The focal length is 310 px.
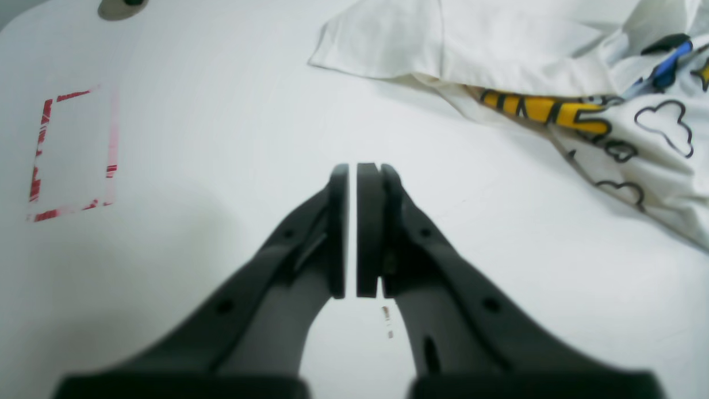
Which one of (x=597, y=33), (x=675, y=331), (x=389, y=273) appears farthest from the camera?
(x=597, y=33)

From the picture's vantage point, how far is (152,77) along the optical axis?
0.374m

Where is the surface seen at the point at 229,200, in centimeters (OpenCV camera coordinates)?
(-11.6, 0.1, 29.3)

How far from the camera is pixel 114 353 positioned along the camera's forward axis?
244 millimetres

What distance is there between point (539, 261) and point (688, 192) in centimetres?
12.3

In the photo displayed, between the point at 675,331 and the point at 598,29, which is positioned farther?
the point at 598,29

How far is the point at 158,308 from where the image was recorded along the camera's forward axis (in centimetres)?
25.7

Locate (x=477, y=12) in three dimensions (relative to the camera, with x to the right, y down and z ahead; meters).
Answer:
(0.133, -0.202, 0.335)

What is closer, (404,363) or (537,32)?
(404,363)

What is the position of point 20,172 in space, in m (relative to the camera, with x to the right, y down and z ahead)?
(-0.353, -0.028, 0.334)

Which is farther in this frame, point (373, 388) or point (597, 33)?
point (597, 33)

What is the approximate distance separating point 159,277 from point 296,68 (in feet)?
0.835

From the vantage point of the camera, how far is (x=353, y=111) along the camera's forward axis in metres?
0.324

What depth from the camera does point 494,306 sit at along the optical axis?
0.209 feet

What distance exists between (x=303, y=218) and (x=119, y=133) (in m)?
0.354

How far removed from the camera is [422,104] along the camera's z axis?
0.321 meters

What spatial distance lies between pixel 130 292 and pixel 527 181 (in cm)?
35.7

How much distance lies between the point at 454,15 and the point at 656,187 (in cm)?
24.7

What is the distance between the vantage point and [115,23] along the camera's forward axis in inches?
16.80

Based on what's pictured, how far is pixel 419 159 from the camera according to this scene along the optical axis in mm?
294

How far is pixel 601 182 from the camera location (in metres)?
0.264

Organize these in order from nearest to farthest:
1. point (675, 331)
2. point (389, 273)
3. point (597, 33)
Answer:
point (389, 273) < point (675, 331) < point (597, 33)

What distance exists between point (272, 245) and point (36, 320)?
318mm
